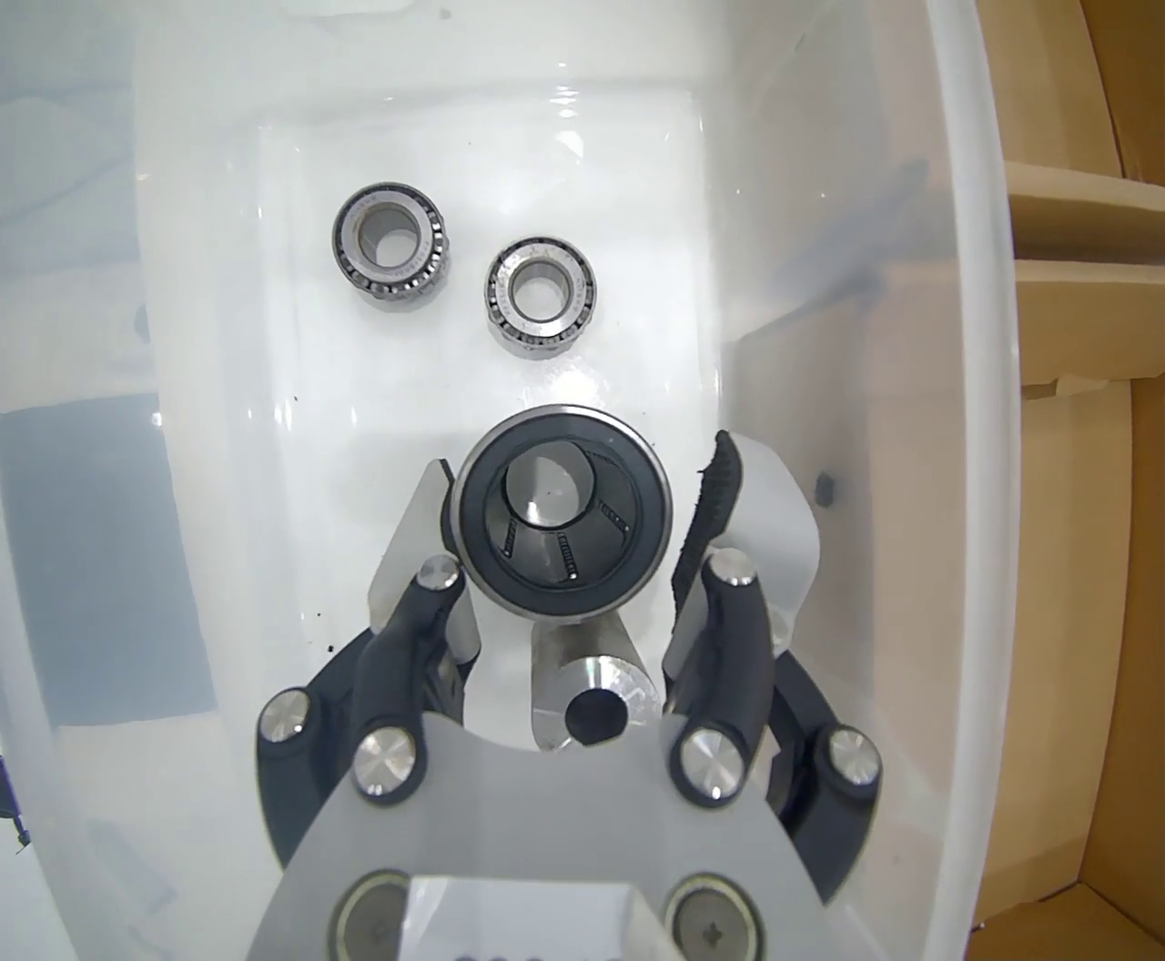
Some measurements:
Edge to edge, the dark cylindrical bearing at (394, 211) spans 1.5 inches.
